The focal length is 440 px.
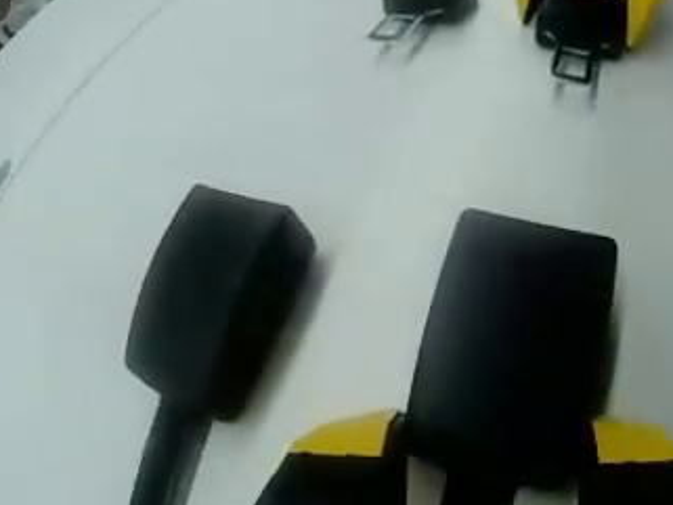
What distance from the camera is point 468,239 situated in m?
0.126

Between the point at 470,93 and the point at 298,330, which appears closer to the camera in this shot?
the point at 298,330

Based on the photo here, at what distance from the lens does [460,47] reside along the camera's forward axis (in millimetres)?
222

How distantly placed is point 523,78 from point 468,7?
80 millimetres

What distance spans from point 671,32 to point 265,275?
0.906ft

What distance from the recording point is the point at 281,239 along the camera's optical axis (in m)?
0.148

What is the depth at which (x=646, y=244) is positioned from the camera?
0.441 feet

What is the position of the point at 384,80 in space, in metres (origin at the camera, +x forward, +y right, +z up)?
(0.220, 0.022, 0.089)

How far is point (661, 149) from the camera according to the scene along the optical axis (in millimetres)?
154

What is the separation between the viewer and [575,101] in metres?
0.181

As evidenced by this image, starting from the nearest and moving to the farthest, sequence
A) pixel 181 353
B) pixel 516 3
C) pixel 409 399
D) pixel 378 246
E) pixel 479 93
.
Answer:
pixel 409 399 < pixel 181 353 < pixel 378 246 < pixel 479 93 < pixel 516 3

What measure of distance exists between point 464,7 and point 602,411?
0.788 feet

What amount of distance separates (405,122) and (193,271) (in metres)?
0.116

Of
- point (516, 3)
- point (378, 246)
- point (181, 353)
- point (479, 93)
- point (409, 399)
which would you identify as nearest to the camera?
point (409, 399)

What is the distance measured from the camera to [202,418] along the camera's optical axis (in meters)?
0.145

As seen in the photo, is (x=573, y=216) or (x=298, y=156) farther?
(x=298, y=156)

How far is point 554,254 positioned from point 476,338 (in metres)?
0.033

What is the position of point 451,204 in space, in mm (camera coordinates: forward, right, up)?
(167, 44, 19)

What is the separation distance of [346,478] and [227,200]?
105 millimetres

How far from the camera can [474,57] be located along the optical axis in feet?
0.705

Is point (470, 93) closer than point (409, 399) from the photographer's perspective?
No

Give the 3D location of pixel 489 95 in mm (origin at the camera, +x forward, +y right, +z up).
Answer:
(196, 71, 76)

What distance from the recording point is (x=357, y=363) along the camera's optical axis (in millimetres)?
144
